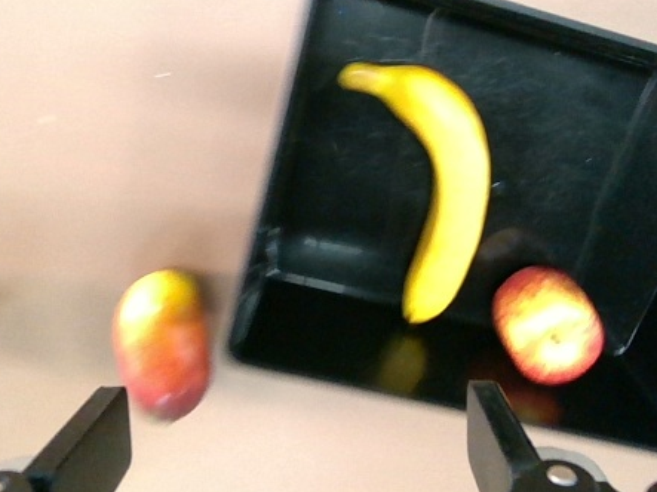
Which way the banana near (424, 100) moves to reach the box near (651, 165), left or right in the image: right.
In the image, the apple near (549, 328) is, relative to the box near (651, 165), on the left.
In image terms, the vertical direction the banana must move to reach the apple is down.
